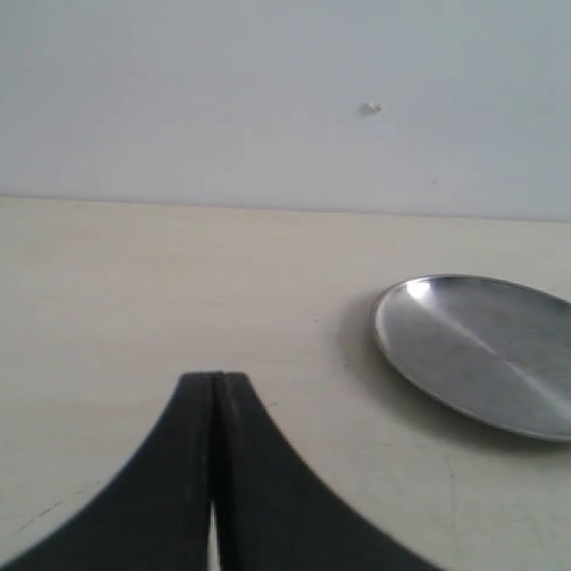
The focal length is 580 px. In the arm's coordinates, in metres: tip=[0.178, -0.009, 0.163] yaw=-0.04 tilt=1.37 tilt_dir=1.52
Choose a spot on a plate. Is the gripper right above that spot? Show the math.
Plate: pixel (489, 356)
Spot straight below the gripper: below the picture
Error right in the picture ≈ 0.224 m
Error up in the picture ≈ 0.266 m
Picture right, in the arm's axes = (cos(yaw), sin(yaw)) = (cos(-0.04), sin(-0.04)) = (0.999, -0.040)
Picture up, in the arm's axes = (-sin(yaw), cos(yaw)) = (0.040, 0.999)
Move = error right × picture right + error up × picture up = 0.224 × (0.999, -0.040) + 0.266 × (0.040, 0.999) = (0.234, 0.257) m
Target = tip + move = (0.178, -0.009) + (0.234, 0.257) = (0.412, 0.248) m
Length of the move = √(0.234² + 0.257²) = 0.348 m
Lined up (within 0.02 m)? 0.348 ≥ 0.02, so no
